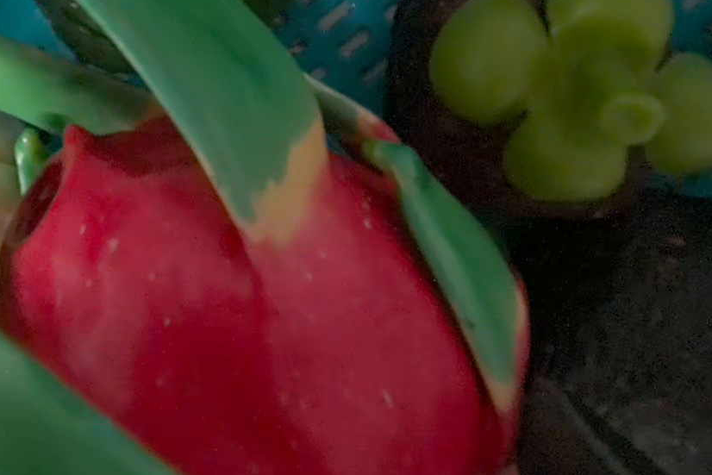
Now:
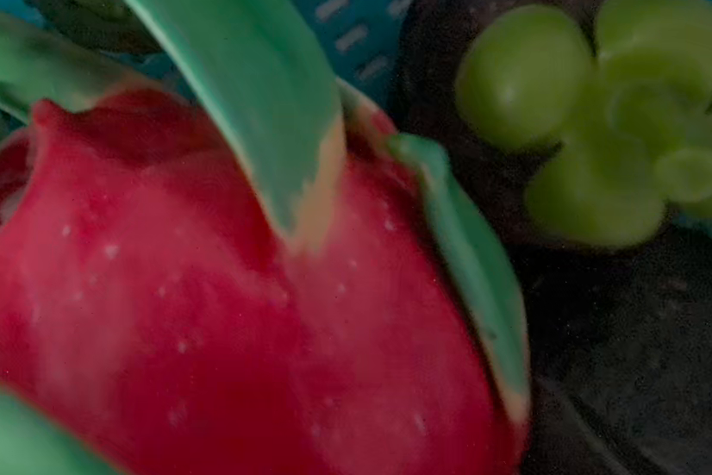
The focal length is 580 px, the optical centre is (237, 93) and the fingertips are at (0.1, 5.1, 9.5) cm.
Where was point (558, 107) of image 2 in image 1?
[520, 78]
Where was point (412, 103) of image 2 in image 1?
[400, 97]
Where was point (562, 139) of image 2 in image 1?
[527, 107]
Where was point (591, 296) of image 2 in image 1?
[593, 261]
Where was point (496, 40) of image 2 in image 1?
[458, 25]
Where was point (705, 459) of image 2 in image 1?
out of view
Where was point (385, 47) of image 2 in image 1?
[384, 49]
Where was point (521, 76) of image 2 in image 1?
[483, 54]
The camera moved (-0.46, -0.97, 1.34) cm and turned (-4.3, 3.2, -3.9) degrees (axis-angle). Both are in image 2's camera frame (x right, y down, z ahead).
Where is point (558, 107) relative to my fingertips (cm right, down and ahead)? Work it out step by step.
Match in image 1: (520, 78)
Lens distortion: small
Corrected for the turn = (520, 78) rotated by (4.3, -3.2, 3.9) degrees = (484, 53)
Disparity in x = 484 - 558 = -74 px
Pixels from centre = 484 - 237 = 247 px
Depth = (focal length * move right - pixels from centre * move ahead) / disparity = (580 * (-0.46) - 247 * 1.34) / (-74) = (-266.8 - 330.98) / (-74) = -597.78 / (-74) = 8.1 cm
Right of the camera = (x - centre x) * depth / focal length = (558 - 237) * 8.1 / 580 = 4.5 cm
Down from the camera = (y - centre y) * depth / focal length = (107 - 93) * 8.1 / 580 = 0.2 cm
Offset = (right, down, depth) - fingertips = (4.5, 0.2, 8.1) - (0.1, 5.1, 9.5) = (4.4, -4.9, -1.4) cm
Between the fingers? no
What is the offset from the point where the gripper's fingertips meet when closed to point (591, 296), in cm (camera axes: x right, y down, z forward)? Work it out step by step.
Match in image 1: (593, 261)
Lens distortion: small
Corrected for the turn = (593, 261) rotated by (4.3, -3.2, 3.9) degrees = (533, 232)
Disparity in y = 232 - 296 = -64 px
Pixels from centre = 232 - 93 = 139 px
Depth = (focal length * move down - pixels from centre * move ahead) / disparity = (580 * (-0.97) - 139 * 1.34) / (-64) = (-562.6 - 186.26) / (-64) = -748.86 / (-64) = 11.7 cm
Right of the camera: about 7.2 cm
Down from the camera: about 3.8 cm
Offset = (right, down, depth) - fingertips = (7.2, 3.8, 11.7) - (0.1, 5.1, 9.5) = (7.1, -1.3, 2.2) cm
Between the fingers? no
